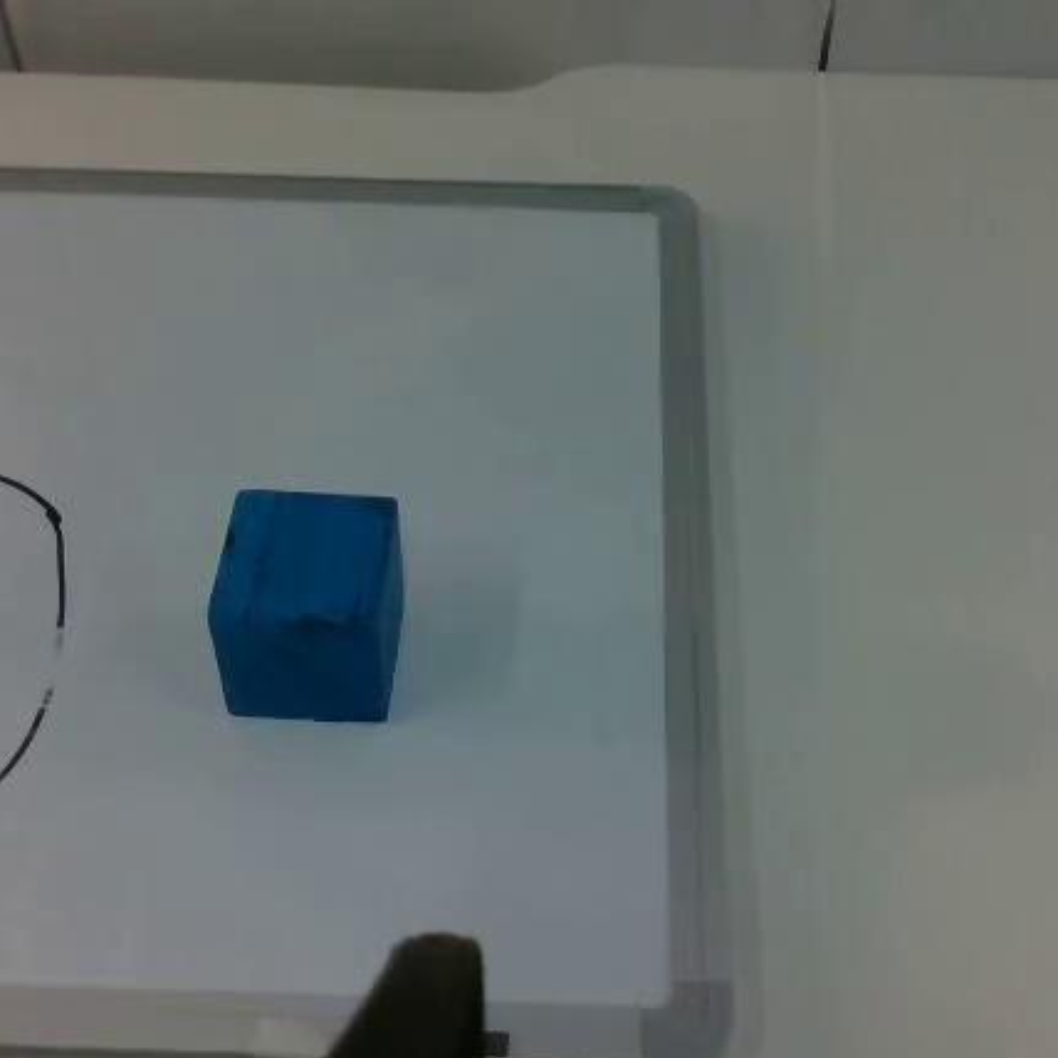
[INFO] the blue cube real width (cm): 5.8
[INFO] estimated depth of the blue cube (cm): 42.7
